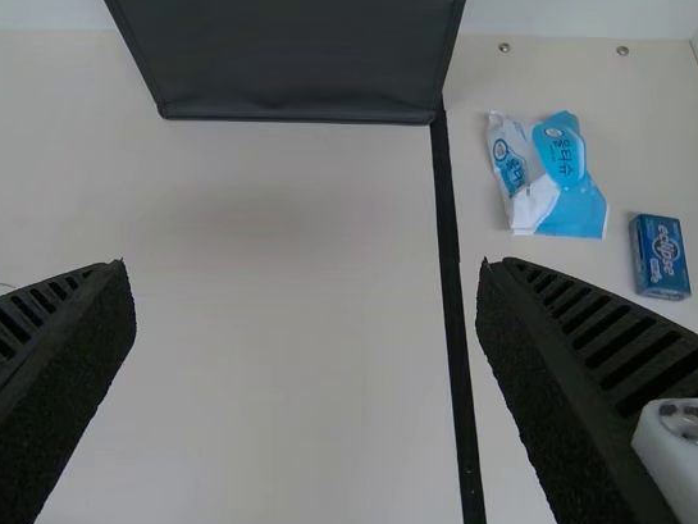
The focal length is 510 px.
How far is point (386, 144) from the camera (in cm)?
52.4
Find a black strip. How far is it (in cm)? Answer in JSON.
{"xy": [451, 292], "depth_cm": 45.7}
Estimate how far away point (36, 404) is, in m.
0.075
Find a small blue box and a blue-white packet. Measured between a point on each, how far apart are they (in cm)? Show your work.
Small blue box: pixel (661, 255), depth ≈ 45.6 cm
Blue-white packet: pixel (550, 178), depth ≈ 44.0 cm
Offset across the image ≈ 12.9 cm
Depth offset = 45.6 − 44.0 = 1.6 cm
Straight-line distance = √(offset across the image² + depth offset²) = √(12.9² + 1.6²) = 13.0 cm
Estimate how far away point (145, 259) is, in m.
0.463
